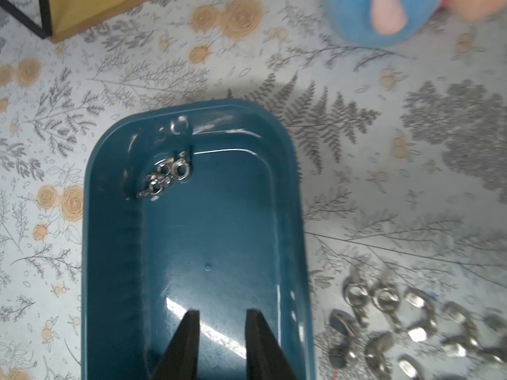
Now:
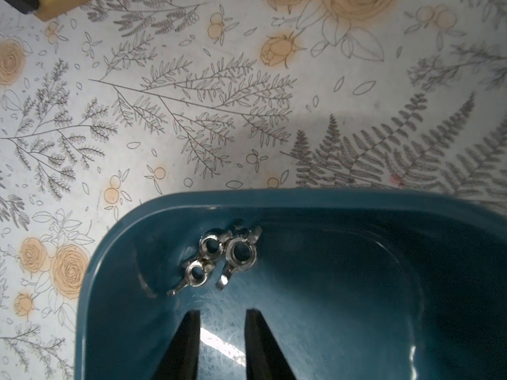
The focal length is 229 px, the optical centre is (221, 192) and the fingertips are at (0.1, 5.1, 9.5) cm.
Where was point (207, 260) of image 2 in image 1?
[160, 179]
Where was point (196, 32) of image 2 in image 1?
[152, 46]
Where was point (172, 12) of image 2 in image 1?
[137, 35]
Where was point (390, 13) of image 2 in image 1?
[256, 31]
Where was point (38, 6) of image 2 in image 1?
[51, 34]
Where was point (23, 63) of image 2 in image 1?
[40, 71]
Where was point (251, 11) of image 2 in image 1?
[183, 33]
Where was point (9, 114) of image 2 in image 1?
[29, 105]
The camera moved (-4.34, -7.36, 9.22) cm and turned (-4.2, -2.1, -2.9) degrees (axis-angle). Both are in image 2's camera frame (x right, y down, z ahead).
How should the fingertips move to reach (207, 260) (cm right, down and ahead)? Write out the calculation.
In image 1: (160, 179)
Lens distortion: small
Corrected for the turn = (160, 179) rotated by (4.2, 2.1, 2.9) degrees = (170, 159)
Shift in y = 159 − 260 = -101 px
Pixels from centre = 159 − 192 = -33 px
Depth = (focal length × move down − pixels from centre × move ahead) ÷ shift = (229 × (-7.36) − (-33) × 9.22) ÷ (-101) = (-1685.44 − (-304.26)) ÷ (-101) = -1381.18 ÷ (-101) = 13.7 cm
Right of the camera ≈ -0.9 cm
Down from the camera ≈ 3.8 cm
From the fingertips = (right, down, depth) − fingertips = (-0.9, 3.8, 13.7) − (0.1, 5.1, 9.5) = (-1.0, -1.3, 4.2) cm
If I closed now, would that point be between the fingertips? no
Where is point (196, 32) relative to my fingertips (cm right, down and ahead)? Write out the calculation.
In image 1: (152, 46)
Lens distortion: small
Corrected for the turn = (152, 46) rotated by (4.2, 2.1, 2.9) degrees = (166, 20)
Shift in x = 166 − 196 = -30 px
Pixels from centre = 166 − 221 = -55 px
Depth = (focal length × move right − pixels from centre × move ahead) ÷ shift = (229 × (-4.34) − (-55) × 9.22) ÷ (-30) = (-993.86 − (-507.1)) ÷ (-30) = -486.76 ÷ (-30) = 16.2 cm
Right of the camera ≈ -1.8 cm
Down from the camera ≈ -10.6 cm
From the fingertips = (right, down, depth) − fingertips = (-1.8, -10.6, 16.2) − (0.1, 5.1, 9.5) = (-1.9, -15.7, 6.7) cm
If I closed now, would that point be between the fingertips? no
